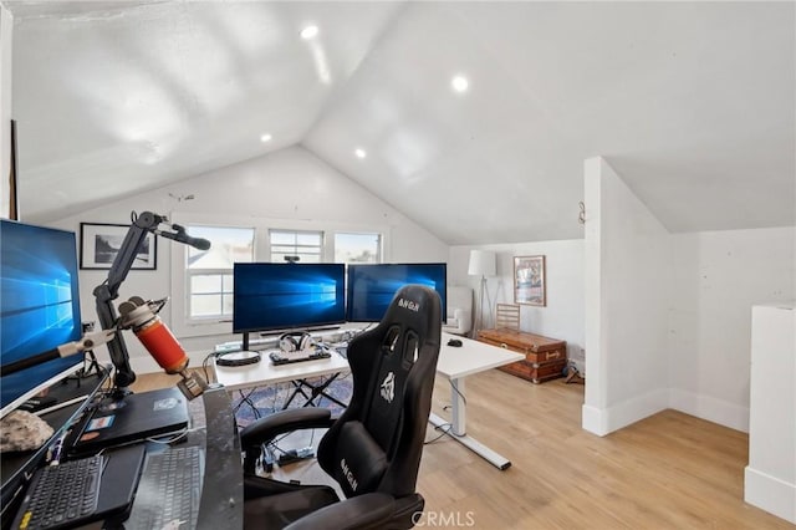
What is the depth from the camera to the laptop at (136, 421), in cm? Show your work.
Opposite edges: (72, 446), (189, 416)
Actual size parallel to the image plane ~ 39.3 cm
Apparent size = sqrt((189 - 72)**2 + (446 - 416)**2) = 121 px
Focal length ~ 340 px
Depth = focal length * actual size / apparent size = 340 * 39.3 / 121 = 110.4 cm
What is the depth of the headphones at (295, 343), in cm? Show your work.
Opposite edges: (277, 344), (312, 339)
Actual size parallel to the image plane ~ 21.9 cm
Apparent size = sqrt((312 - 277)**2 + (344 - 339)**2) = 35 px
Depth = focal length * actual size / apparent size = 340 * 21.9 / 35 = 212.7 cm
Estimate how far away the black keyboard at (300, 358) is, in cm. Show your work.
Opposite edges: (269, 358), (331, 354)
Actual size parallel to the image plane ~ 36.2 cm
Apparent size = sqrt((331 - 269)**2 + (358 - 354)**2) = 62 px
Depth = focal length * actual size / apparent size = 340 * 36.2 / 62 = 198.5 cm
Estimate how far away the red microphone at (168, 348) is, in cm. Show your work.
Opposite edges: (125, 301), (206, 389)
Actual size parallel to the image plane ~ 34.9 cm
Apparent size = sqrt((206 - 125)**2 + (389 - 301)**2) = 120 px
Depth = focal length * actual size / apparent size = 340 * 34.9 / 120 = 98.9 cm
